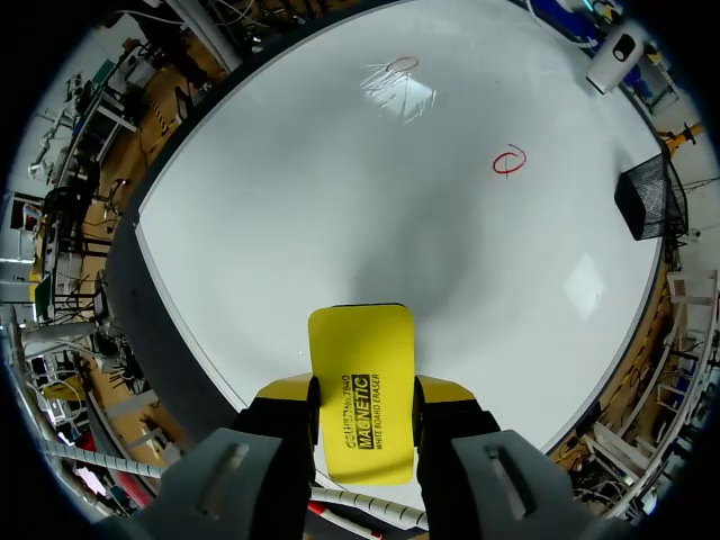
The Euclidean distance from the yellow eraser seen at x=360, y=336 to pixel x=278, y=218 measures 14 centimeters.
Relative to the camera, the yellow eraser seen at x=360, y=336 sits at a depth of 10 centimeters.
Of the pair pixel x=403, y=417 and pixel x=180, y=334, the one farther out is pixel x=180, y=334.
The distance from pixel x=361, y=361 to pixel x=216, y=339 is 17 centimeters.
Between pixel x=358, y=108 and pixel x=361, y=361, the one that lies farther from the camera is pixel x=358, y=108.
